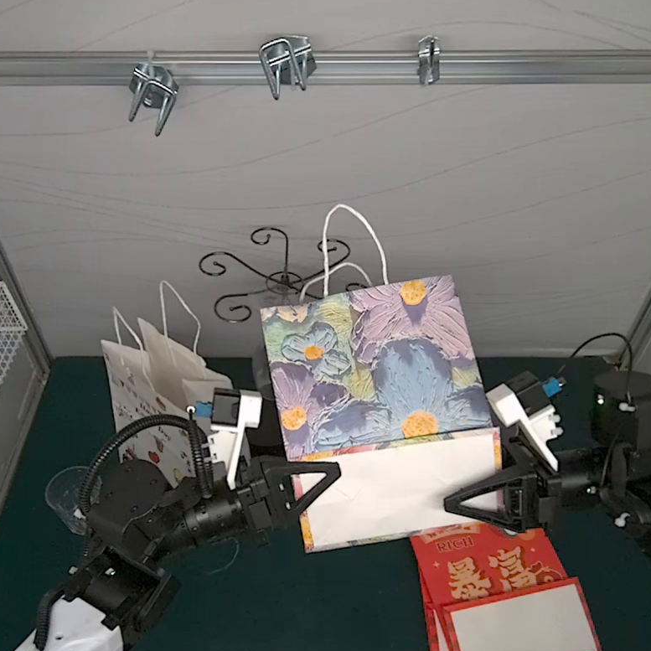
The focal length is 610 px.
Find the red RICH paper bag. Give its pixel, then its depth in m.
(440, 628), 0.874 m
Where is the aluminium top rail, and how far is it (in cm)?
(327, 64), 80.1 cm
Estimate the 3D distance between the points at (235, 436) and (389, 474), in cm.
15.9
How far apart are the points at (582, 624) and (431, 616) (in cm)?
21.3
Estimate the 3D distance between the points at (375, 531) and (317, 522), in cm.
6.1
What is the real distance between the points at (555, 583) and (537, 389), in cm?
45.5
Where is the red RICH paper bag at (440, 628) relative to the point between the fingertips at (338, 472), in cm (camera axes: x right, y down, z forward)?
15.5, 24.6, 25.5
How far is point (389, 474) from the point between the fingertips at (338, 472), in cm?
5.0
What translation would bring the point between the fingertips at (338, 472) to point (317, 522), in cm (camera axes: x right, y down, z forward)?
-2.1, 5.2, 0.5
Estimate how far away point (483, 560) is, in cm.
94.6
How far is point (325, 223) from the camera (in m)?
0.634
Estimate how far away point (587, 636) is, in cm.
86.1
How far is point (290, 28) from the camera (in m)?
0.811
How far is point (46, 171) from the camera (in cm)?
95.7
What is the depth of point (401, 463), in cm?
61.2
